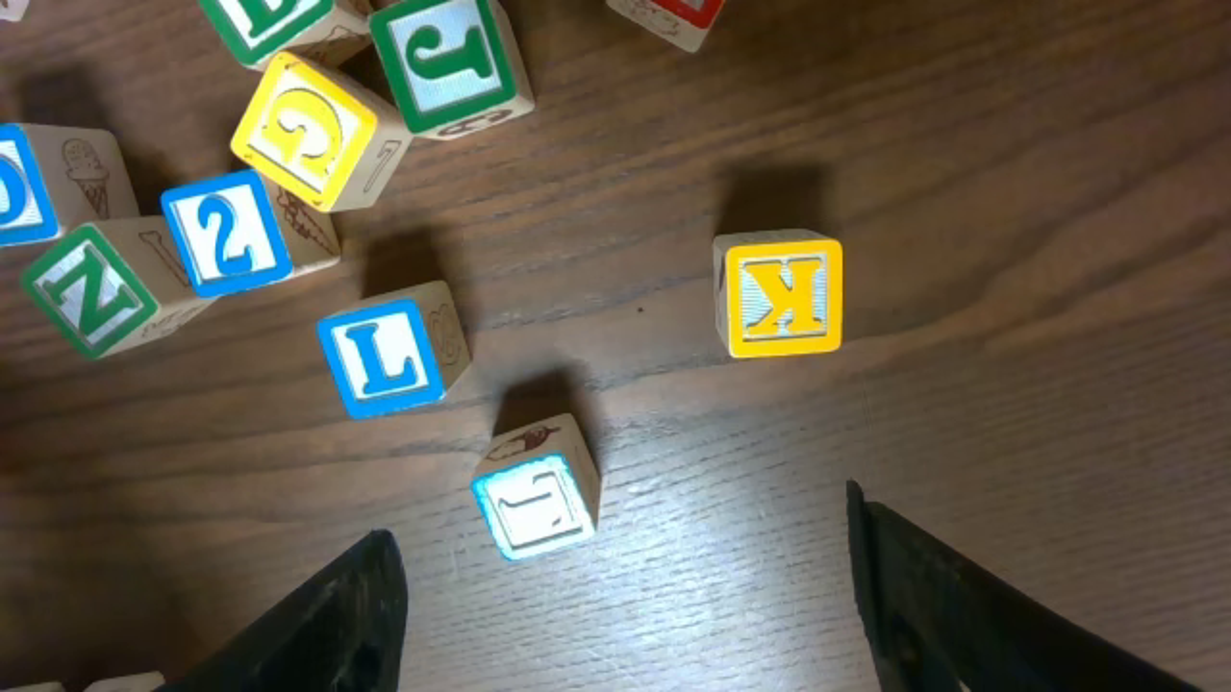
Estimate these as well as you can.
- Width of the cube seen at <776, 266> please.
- 32 millimeters.
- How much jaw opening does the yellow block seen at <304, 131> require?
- 30 millimeters.
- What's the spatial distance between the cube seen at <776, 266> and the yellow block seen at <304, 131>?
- 126 millimeters.
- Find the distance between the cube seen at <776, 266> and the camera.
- 162 millimeters.
